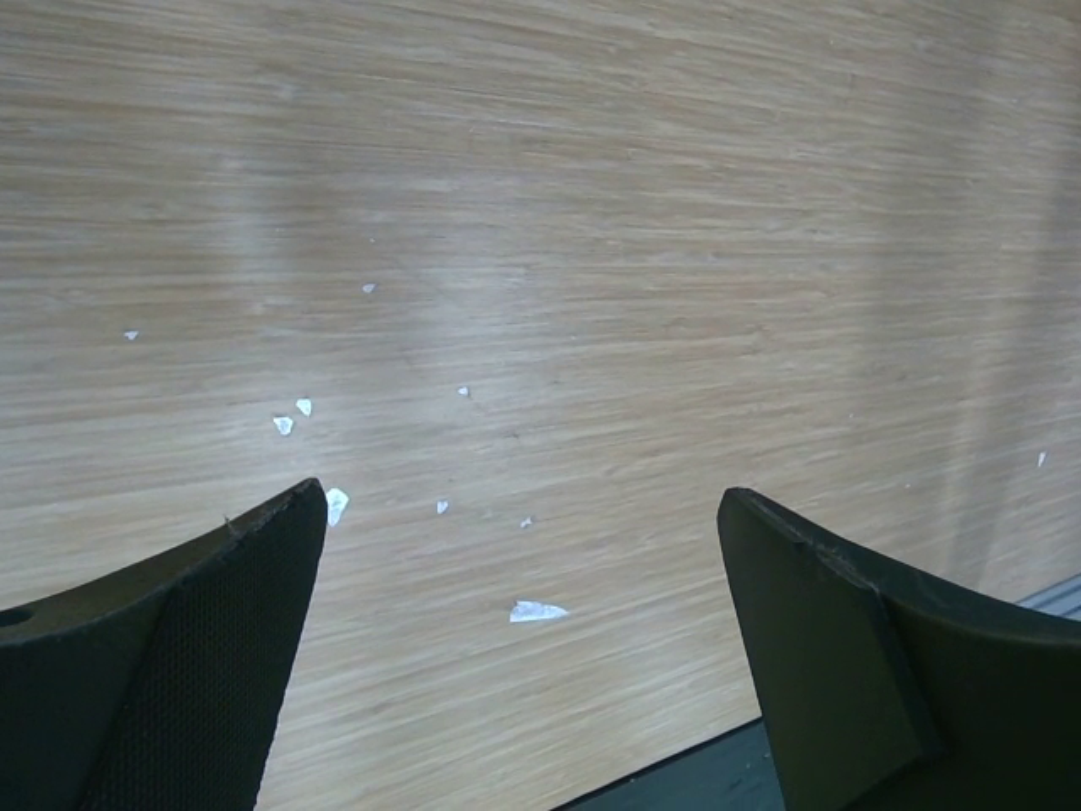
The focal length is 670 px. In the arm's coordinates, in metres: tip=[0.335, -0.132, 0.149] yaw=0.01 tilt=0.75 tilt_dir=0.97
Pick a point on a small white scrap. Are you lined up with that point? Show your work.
Small white scrap: at (527, 612)
Going straight down, the gripper lands at: (370, 371)
Error right in the image: about 0.073 m
Error up in the image: about -0.135 m
Image right, in the arm's axes = (cos(yaw), sin(yaw)) = (cos(0.01), sin(0.01)) = (1.000, 0.010)
Image up, in the arm's axes = (-sin(yaw), cos(yaw)) = (-0.010, 1.000)
Move = error right * image right + error up * image up = 0.073 * (1.000, 0.010) + (-0.135) * (-0.010, 1.000) = (0.074, -0.134) m
New position = tip + move = (0.335, -0.132) + (0.074, -0.134) = (0.409, -0.266) m
Length of the move = sqrt(0.074^2 + (-0.134)^2) = 0.153 m
Lined up (within 0.02 m)? 0.153 >= 0.02, so no
